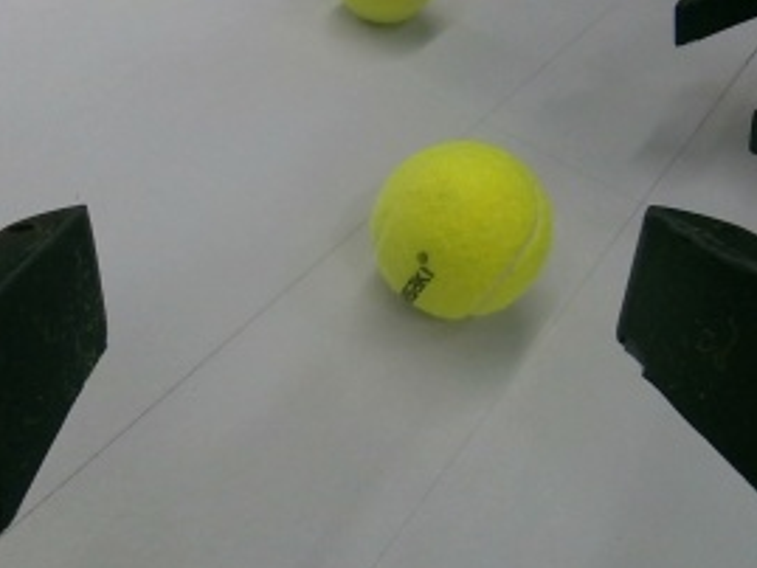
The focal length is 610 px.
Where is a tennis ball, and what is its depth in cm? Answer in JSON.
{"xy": [462, 209], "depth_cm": 20.1}
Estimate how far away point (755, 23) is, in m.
0.415
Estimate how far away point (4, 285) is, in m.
0.072
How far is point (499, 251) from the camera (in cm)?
20.2
